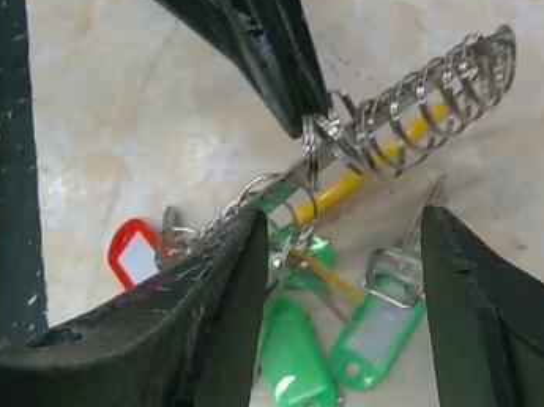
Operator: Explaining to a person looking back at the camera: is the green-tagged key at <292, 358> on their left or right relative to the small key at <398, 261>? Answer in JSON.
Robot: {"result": "right"}
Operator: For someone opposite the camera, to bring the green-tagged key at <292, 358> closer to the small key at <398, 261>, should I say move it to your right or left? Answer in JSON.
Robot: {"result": "left"}
